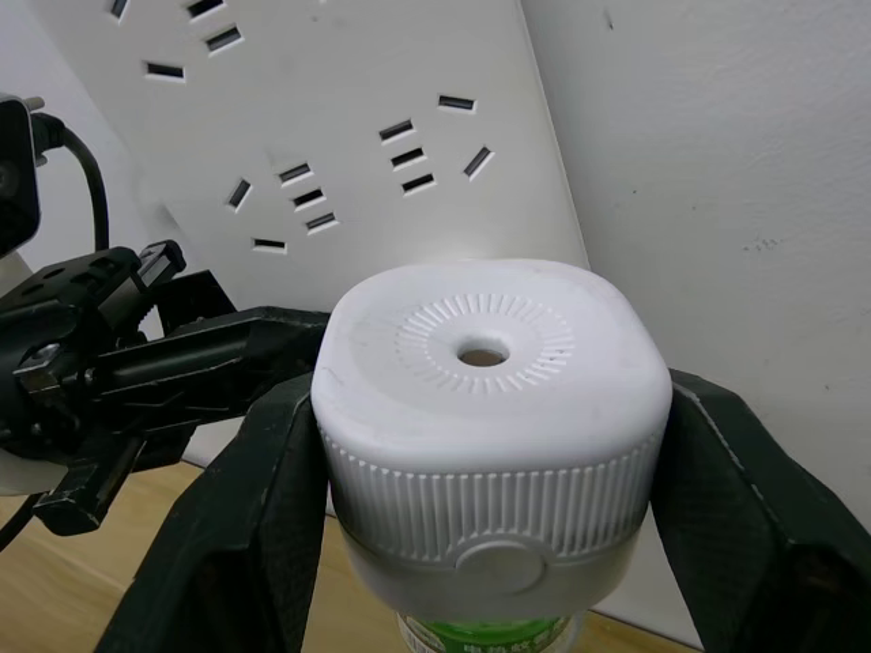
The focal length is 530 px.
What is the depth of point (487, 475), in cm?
6.8
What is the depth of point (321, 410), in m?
0.08
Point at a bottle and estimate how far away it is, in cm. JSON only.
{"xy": [485, 634], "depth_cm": 9.2}
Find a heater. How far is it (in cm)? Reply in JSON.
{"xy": [490, 410], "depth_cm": 7.2}
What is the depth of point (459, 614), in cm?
8.3
